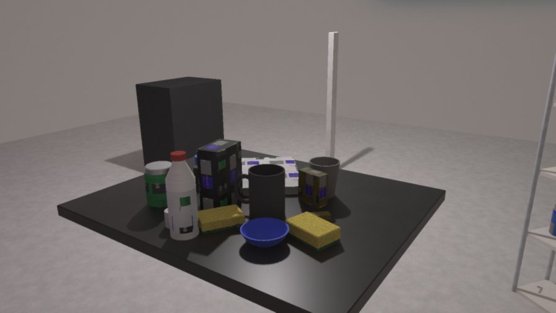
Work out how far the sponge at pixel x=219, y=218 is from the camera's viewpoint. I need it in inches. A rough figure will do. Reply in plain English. It's about 35 inches away.
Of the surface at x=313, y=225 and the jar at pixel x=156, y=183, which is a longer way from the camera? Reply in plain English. That would be the jar at pixel x=156, y=183.
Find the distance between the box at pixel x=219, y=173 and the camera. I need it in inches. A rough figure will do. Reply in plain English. The box at pixel x=219, y=173 sits about 37 inches away.
